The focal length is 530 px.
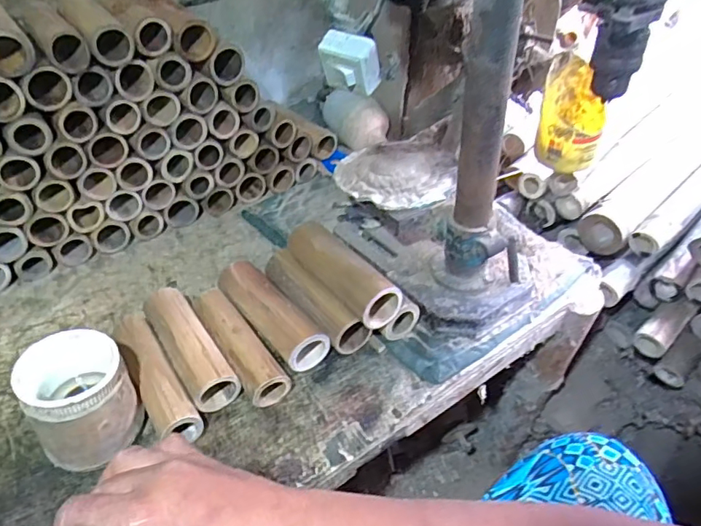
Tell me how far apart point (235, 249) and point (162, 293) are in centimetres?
18.4

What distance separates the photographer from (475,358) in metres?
0.662

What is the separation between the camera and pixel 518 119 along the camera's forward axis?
0.955m

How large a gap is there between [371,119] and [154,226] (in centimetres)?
42.5

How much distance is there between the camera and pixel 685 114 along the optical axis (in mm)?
1120

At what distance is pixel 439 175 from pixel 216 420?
0.426 metres

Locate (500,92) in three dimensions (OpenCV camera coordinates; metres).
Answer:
(0.153, -0.173, 0.543)

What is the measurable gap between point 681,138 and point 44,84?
1.124 metres

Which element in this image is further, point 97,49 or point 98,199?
point 98,199

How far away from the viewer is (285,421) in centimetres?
60.5

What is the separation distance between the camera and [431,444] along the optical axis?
1036 millimetres

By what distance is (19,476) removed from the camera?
55.8 centimetres

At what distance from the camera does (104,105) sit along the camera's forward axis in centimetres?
72.3

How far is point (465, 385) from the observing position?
2.163 ft

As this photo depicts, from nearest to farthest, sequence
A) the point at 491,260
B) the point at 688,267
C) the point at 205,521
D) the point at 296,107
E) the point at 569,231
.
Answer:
the point at 205,521, the point at 491,260, the point at 688,267, the point at 569,231, the point at 296,107

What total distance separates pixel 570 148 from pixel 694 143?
459mm

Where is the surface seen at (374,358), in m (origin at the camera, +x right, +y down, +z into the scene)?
(0.030, 0.123, 0.674)

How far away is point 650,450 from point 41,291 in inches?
46.27

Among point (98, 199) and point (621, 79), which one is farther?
point (98, 199)

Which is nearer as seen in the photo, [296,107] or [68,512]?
[68,512]

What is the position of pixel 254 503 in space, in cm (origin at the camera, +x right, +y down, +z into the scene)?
(-5.1, 12.8, 28.0)

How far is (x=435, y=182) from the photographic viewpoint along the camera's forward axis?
0.714 meters

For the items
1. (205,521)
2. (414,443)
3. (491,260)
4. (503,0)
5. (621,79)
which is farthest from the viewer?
(414,443)
